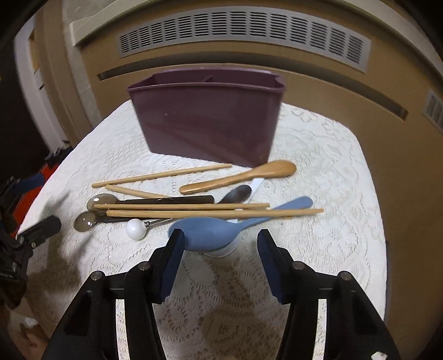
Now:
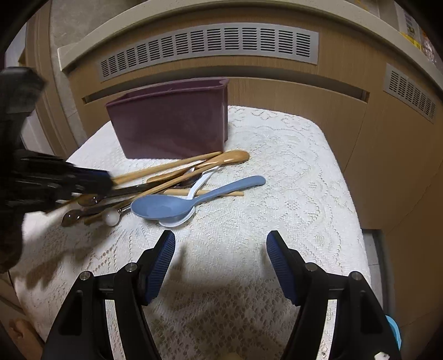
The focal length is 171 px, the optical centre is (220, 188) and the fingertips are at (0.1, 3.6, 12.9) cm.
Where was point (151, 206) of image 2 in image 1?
[193, 230]
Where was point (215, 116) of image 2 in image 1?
[268, 121]
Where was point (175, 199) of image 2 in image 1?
[220, 222]
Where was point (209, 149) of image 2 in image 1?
[255, 156]
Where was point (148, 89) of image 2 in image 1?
[181, 72]
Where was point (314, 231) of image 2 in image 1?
[351, 264]
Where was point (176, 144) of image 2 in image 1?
[213, 143]
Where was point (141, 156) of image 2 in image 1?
[168, 152]
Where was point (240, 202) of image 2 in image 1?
[288, 228]
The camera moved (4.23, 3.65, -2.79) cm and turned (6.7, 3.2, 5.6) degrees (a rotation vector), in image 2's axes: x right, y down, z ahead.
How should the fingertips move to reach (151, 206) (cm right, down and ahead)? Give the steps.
In image 1: (193, 230)
Lens distortion: small
With the camera's turn undone = (193, 230) rotated by (-6.7, -3.2, -5.6) degrees = (187, 256)
Parallax in y = 256 − 206 = 50 px
Pixels from centre = 256 − 188 = 68 px
Depth = (focal length × move down − pixels from centre × move ahead) ÷ parallax = (171 × 3.65 − 68 × (-2.79)) ÷ 50 = (624.15 − (-189.72)) ÷ 50 = 813.87 ÷ 50 = 16.3 cm
Right of the camera ≈ -7.1 cm
Down from the camera ≈ 1.9 cm
Offset = (right, down, depth) − fingertips = (-7.1, 1.9, 16.3) − (0.1, 3.6, 12.9) = (-7.2, -1.7, 3.4) cm
Between the fingers? no
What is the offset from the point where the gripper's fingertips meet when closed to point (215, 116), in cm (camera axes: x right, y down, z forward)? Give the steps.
In image 1: (268, 121)
Lens distortion: too large to triangulate
Estimated depth ≈ 19.7 cm
Right of the camera ≈ -0.6 cm
Down from the camera ≈ -8.8 cm
Offset = (right, down, depth) − fingertips = (-0.6, -8.8, 19.7) − (0.1, 3.6, 12.9) = (-0.7, -12.4, 6.8) cm
Between the fingers? no
